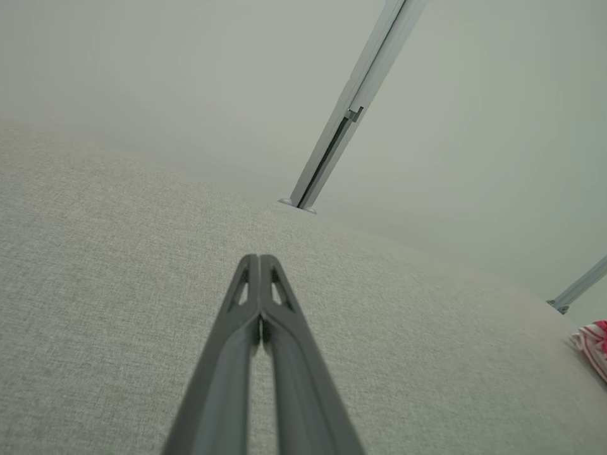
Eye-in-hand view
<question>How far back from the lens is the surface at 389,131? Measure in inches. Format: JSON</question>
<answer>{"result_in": 29.3}</answer>
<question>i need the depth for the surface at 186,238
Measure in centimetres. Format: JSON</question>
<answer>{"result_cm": 26.8}</answer>
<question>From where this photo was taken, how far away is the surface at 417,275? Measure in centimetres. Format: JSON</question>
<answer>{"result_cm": 43.1}</answer>
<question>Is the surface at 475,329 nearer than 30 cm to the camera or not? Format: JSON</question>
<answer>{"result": false}</answer>
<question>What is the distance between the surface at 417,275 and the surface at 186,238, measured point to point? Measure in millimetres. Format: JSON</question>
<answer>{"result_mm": 309}</answer>
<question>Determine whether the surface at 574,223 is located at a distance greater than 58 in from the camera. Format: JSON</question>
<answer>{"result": false}</answer>
